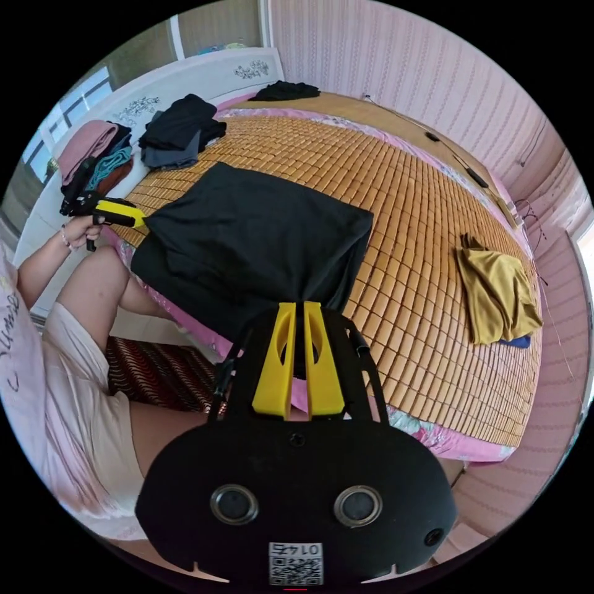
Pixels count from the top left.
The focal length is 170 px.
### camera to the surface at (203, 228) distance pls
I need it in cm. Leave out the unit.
29.9

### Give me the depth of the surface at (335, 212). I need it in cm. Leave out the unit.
31.0

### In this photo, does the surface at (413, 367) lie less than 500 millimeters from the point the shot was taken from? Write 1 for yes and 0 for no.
1

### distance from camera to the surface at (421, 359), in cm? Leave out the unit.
23.8

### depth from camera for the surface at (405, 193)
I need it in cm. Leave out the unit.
35.3

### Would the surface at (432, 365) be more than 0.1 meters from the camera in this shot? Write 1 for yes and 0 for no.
1

